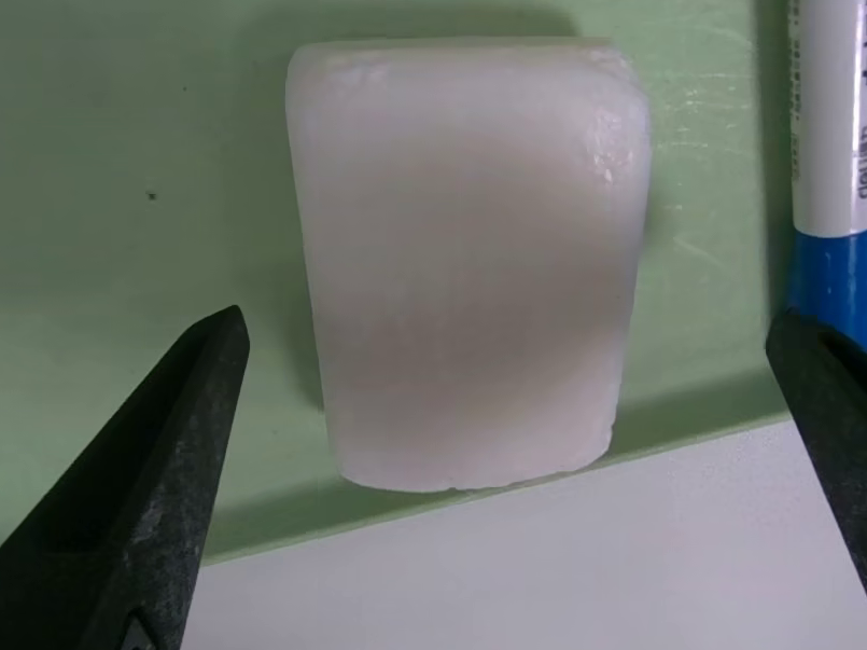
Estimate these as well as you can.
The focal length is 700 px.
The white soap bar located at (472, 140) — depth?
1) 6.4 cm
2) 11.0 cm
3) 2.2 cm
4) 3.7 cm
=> 2
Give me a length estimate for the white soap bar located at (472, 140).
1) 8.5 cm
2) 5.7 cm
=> 1
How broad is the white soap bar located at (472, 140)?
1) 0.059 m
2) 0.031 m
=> 1
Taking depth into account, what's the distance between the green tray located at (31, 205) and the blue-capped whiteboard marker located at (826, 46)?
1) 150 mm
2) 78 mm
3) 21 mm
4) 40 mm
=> 1
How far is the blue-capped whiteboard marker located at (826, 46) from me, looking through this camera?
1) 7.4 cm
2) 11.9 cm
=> 2
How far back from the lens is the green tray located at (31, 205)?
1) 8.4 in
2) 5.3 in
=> 2
